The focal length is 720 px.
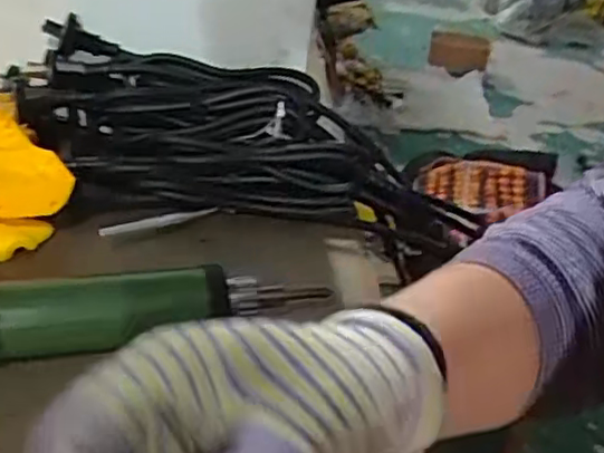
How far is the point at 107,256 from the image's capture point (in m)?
0.478

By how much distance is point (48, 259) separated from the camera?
458 millimetres

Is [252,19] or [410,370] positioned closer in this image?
[410,370]

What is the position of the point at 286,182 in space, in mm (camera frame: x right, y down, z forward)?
(-12, -32, 523)

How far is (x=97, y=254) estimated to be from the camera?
1.570 ft

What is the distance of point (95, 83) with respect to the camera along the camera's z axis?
1.708ft

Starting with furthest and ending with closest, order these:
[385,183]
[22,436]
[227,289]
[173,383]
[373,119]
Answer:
[373,119] → [385,183] → [227,289] → [22,436] → [173,383]

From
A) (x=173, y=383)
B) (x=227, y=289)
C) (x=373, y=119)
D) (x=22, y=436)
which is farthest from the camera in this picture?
(x=373, y=119)

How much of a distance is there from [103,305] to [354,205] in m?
0.226

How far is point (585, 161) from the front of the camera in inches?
109.37

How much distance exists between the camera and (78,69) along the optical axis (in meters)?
0.526

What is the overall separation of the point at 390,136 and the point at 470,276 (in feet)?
7.597

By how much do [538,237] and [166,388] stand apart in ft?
0.698

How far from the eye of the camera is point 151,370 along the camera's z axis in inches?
7.87

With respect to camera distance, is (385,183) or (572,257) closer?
(572,257)

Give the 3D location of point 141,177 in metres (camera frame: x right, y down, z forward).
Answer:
(-0.114, -0.035, 0.503)

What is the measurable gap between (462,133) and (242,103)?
7.985ft

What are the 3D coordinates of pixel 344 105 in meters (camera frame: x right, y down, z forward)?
(0.153, -0.447, 2.719)

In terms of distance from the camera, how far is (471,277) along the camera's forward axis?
318 mm

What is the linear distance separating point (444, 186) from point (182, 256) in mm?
885

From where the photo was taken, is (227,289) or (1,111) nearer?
(227,289)

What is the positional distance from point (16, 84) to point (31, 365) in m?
0.217

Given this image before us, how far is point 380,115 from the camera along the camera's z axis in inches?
107.30
